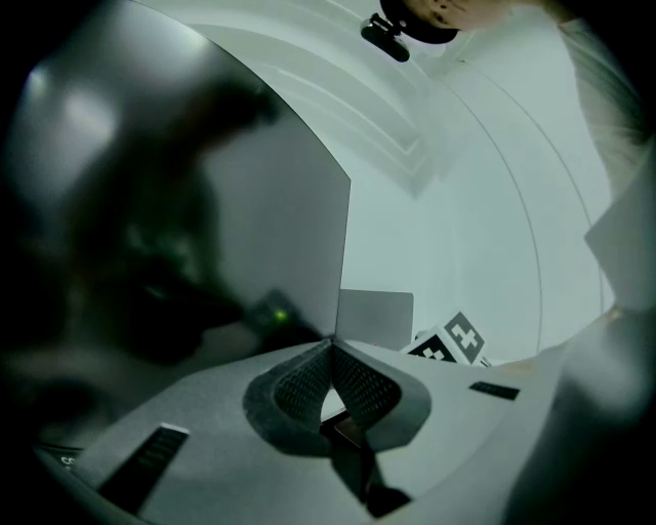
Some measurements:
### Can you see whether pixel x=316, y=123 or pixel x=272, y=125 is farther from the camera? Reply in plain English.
From the camera's viewpoint, the farther of pixel x=316, y=123 and pixel x=272, y=125 is pixel x=316, y=123.

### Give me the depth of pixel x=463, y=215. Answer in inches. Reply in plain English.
Pixel x=463, y=215 appears at a camera distance of 23.9 inches.

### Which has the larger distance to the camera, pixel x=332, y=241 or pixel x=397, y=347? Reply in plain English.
In this photo, of pixel x=332, y=241 and pixel x=397, y=347, the more distant one is pixel x=397, y=347.

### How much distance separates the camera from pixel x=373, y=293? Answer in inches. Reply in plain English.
In this image, the depth of pixel x=373, y=293 is roughly 16.5 inches.

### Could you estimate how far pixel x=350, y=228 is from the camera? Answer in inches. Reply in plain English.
The distance between the lens and pixel x=350, y=228 is 18.9 inches.

